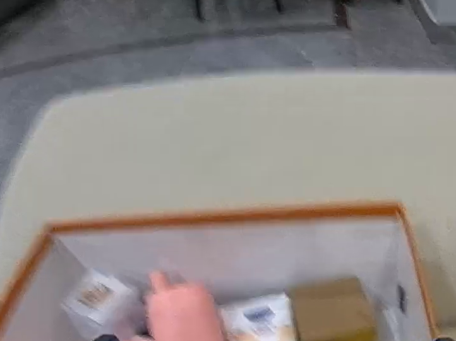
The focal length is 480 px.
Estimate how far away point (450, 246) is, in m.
0.397
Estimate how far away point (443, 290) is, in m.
0.398
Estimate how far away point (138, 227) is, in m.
0.360
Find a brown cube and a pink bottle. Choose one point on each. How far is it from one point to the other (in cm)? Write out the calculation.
Brown cube: pixel (335, 320), depth ≈ 33.8 cm
Pink bottle: pixel (184, 323), depth ≈ 31.9 cm
Offset in the image plane ≈ 10.6 cm
Depth offset = 33.8 - 31.9 = 1.9 cm
Distance = √(offset in the image plane² + depth offset²) = √(10.6² + 1.9²) = 10.8 cm
